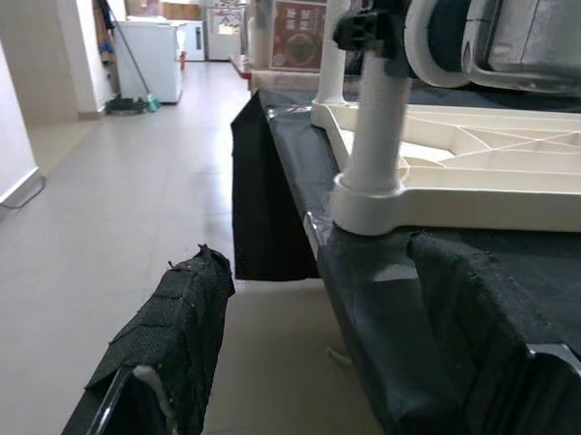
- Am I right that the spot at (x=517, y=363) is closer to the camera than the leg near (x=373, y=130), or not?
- yep
